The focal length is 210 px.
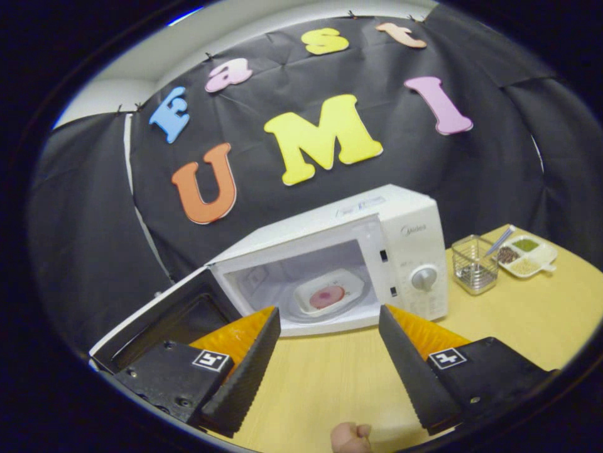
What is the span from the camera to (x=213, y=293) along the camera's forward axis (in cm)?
30.7

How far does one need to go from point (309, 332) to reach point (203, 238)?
60.6 cm

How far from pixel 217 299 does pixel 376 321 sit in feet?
0.94

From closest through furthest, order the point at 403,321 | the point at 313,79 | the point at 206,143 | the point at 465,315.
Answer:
1. the point at 403,321
2. the point at 465,315
3. the point at 313,79
4. the point at 206,143

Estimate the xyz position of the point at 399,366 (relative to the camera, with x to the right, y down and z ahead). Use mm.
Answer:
(52, 89, 77)

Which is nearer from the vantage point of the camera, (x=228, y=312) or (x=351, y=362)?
(x=351, y=362)

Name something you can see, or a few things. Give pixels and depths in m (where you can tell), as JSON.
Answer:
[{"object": "wire basket", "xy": [475, 255]}, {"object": "wooden table", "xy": [533, 314]}, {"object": "white microwave", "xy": [414, 233], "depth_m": 0.217}, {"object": "small divided dish", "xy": [526, 255]}]

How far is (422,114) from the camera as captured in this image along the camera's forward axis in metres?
0.50

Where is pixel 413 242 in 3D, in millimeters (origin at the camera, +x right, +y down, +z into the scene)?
(136, 22, 220)

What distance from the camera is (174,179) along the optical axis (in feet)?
2.42

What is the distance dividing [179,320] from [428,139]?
0.81 metres

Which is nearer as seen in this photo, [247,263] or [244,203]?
[247,263]

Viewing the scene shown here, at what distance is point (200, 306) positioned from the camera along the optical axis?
10.54 inches

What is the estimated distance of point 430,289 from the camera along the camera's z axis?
0.23 metres

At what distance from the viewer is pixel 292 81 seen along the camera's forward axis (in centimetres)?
58.2

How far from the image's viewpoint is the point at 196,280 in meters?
0.28

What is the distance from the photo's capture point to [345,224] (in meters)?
0.27

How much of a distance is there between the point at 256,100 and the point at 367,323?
85.6 centimetres
